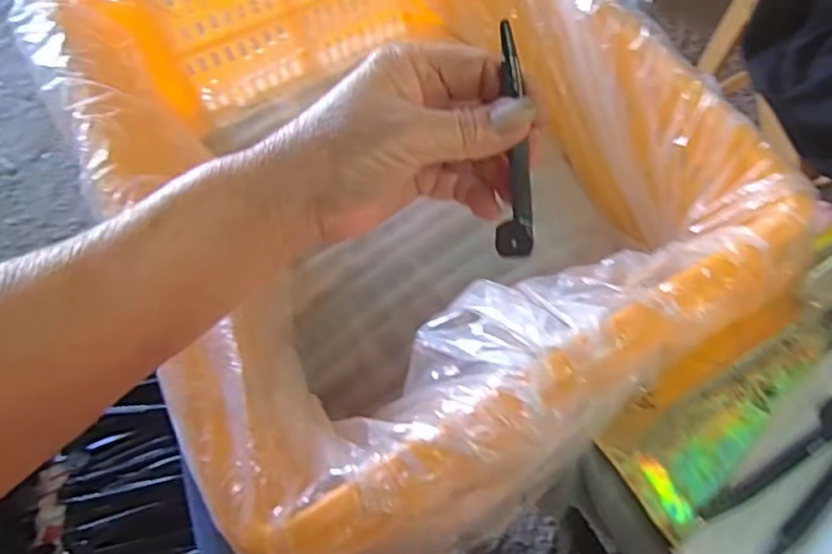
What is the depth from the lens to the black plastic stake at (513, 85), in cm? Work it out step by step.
Edge pixels: (508, 21), (508, 258)
True size across the view ≈ 10.1 cm
Size in pixels = 258 - 21 = 237 px
Focal length ≈ 660 px
Distance from the camera = focal length · true size / size in pixels = 660 · 10.1 / 237 = 28.1 cm
